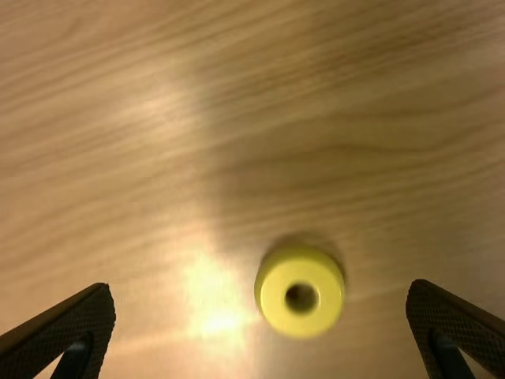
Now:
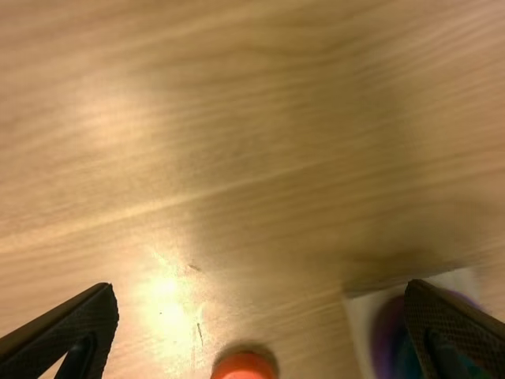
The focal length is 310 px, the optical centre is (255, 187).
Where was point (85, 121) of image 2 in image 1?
[154, 232]
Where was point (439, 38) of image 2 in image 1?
out of view
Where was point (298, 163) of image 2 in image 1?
[394, 281]
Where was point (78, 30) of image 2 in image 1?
[144, 131]
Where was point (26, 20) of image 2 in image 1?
[91, 123]
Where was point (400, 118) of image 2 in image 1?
out of view
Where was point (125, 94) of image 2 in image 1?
[195, 203]
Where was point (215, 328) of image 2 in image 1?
out of view
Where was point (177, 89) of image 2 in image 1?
[254, 197]
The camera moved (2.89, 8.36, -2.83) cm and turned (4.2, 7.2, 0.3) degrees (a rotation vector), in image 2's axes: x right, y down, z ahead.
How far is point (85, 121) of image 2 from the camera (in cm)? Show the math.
Same point in image 1: (154, 232)
Lens distortion: small
Corrected for the turn = (154, 232) rotated by (-4.2, -7.2, -0.3) degrees = (107, 259)
Parallax in y = 259 − 121 = 138 px
Pixels from centre = 259 − 187 = 72 px
Depth = (focal length × move down − pixels from centre × move ahead) ÷ parallax = (310 × 8.36 − 72 × (-2.83)) ÷ 138 = (2591.6 − (-203.76)) ÷ 138 = 2795.36 ÷ 138 = 20.3 cm
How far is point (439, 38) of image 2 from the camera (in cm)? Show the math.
Same point in image 1: out of view, so can't triangulate
Estimated depth ≈ 21.4 cm
